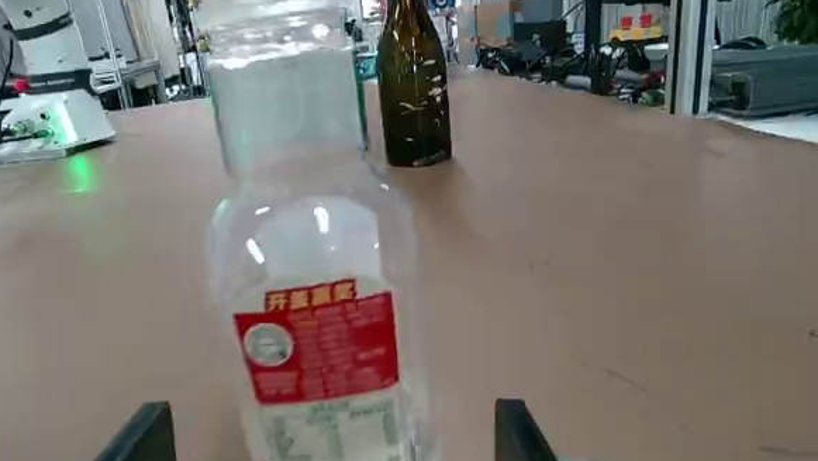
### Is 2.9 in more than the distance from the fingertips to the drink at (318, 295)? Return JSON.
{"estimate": true}

